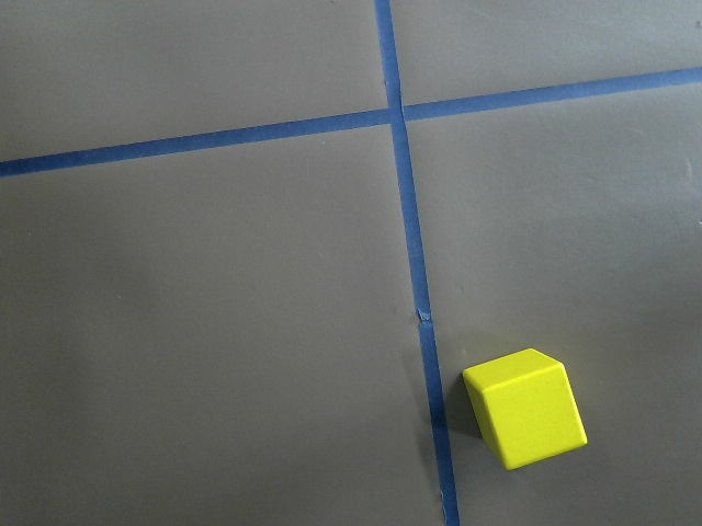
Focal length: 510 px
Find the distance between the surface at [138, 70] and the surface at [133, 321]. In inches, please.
6.4

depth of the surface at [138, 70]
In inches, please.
13.0

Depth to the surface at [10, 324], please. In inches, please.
13.1

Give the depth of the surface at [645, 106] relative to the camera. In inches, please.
13.1

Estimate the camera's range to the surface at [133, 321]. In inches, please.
13.1

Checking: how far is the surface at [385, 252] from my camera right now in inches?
13.1

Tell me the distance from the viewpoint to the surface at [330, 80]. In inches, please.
13.0

